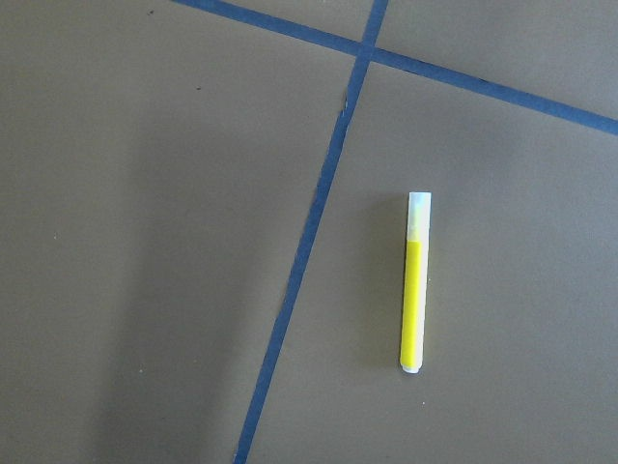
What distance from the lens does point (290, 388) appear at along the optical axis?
13.48 inches

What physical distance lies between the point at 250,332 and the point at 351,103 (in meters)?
0.187

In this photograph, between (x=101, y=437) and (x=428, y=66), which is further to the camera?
(x=101, y=437)

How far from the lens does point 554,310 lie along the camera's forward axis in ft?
1.092

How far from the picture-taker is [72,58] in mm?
331

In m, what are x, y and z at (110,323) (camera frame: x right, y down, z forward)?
(-0.153, 0.071, 0.343)

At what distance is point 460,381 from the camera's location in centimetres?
33.8

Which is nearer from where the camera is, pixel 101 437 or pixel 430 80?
pixel 430 80

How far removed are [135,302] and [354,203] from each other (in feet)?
0.600

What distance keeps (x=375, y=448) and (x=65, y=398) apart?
24.4cm

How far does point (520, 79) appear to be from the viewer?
32.3cm

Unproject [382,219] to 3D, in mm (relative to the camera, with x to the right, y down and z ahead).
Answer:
(54, -8, 333)

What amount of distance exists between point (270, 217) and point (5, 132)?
211 mm

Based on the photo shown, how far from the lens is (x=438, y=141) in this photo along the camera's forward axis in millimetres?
328

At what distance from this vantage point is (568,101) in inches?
12.72

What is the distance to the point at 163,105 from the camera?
13.06 inches
